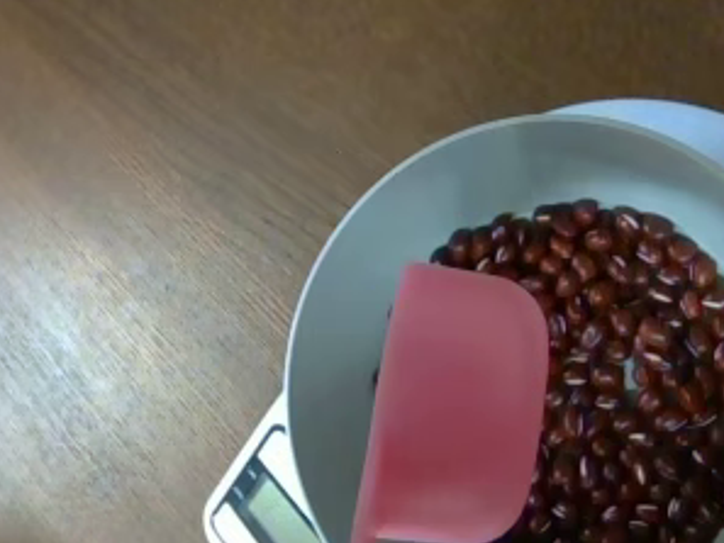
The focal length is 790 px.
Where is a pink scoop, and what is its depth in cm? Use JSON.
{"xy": [464, 359], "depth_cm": 12.2}
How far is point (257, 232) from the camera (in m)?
0.313
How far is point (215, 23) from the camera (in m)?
0.329
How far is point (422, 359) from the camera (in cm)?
12.2
